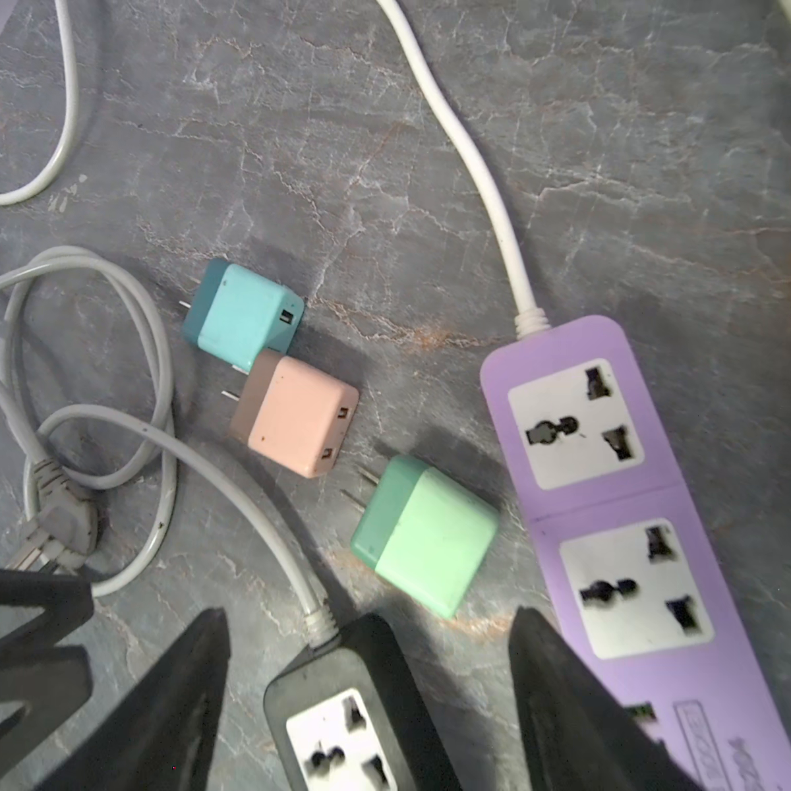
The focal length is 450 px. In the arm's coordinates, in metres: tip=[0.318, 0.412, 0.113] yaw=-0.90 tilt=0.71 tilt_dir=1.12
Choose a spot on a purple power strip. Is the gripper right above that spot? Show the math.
Purple power strip: pixel (644, 605)
Spot straight below the gripper: (432, 560)
Offset right in the picture ≈ 0.066 m
Offset up in the picture ≈ -0.007 m
Picture right, in the arm's axes = (cos(yaw), sin(yaw)) = (cos(-0.90), sin(-0.90)) = (0.622, -0.783)
Picture up, in the arm's axes = (-sin(yaw), cos(yaw)) = (0.783, 0.622)
Move = offset right × picture right + offset up × picture up = 0.066 × (0.622, -0.783) + (-0.007) × (0.783, 0.622) = (0.036, -0.056) m
Target = tip + move = (0.318, 0.412) + (0.036, -0.056) = (0.354, 0.356) m
Length of the move = √(0.036² + (-0.056)²) = 0.067 m
Lined up (within 0.02 m)? 0.067 ≥ 0.02, so no
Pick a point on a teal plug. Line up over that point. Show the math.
Teal plug: pixel (244, 317)
Spot straight below the gripper: (432, 560)
Offset right in the picture ≈ -0.084 m
Offset up in the picture ≈ 0.095 m
Picture right, in the arm's axes = (cos(yaw), sin(yaw)) = (cos(-0.90), sin(-0.90)) = (0.622, -0.783)
Picture up, in the arm's axes = (-sin(yaw), cos(yaw)) = (0.783, 0.622)
Move = offset right × picture right + offset up × picture up = -0.084 × (0.622, -0.783) + 0.095 × (0.783, 0.622) = (0.022, 0.125) m
Target = tip + move = (0.318, 0.412) + (0.022, 0.125) = (0.340, 0.537) m
Length of the move = √(0.022² + 0.125²) = 0.127 m
Lined up to begin with (within 0.02 m)? 0.127 ≥ 0.02, so no
